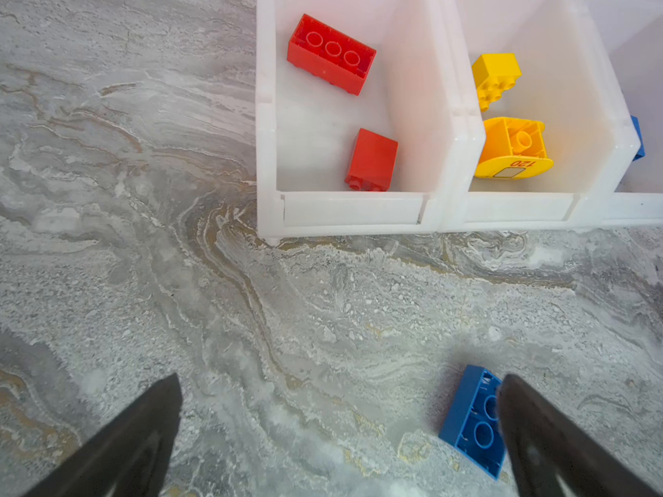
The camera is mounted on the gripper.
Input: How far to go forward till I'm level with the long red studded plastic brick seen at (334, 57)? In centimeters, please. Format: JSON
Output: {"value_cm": 21.5}
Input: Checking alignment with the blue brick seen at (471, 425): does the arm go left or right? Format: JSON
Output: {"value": "right"}
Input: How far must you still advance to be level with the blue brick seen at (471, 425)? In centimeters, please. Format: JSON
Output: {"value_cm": 6.1}
